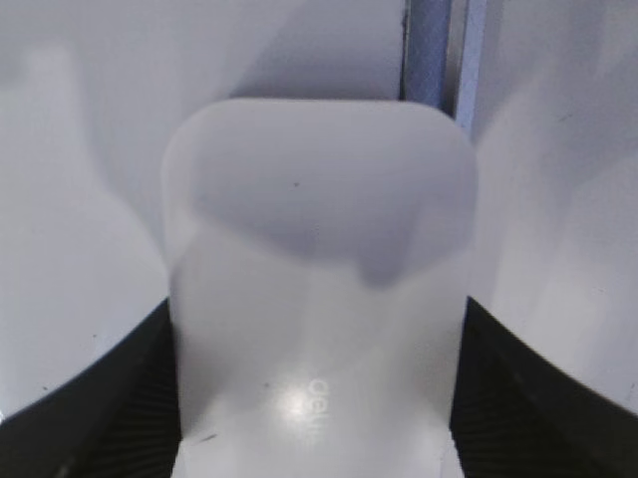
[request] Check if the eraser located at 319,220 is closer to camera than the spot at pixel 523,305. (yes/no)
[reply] Yes
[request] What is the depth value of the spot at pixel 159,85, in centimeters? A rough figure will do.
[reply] ~11 centimeters
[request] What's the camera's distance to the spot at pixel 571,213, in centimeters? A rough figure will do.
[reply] ~15 centimeters
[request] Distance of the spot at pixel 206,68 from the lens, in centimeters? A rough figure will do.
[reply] ~11 centimeters
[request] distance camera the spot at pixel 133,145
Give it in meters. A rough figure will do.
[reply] ~0.12 meters
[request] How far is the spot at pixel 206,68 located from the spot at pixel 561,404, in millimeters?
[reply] ~98 millimeters
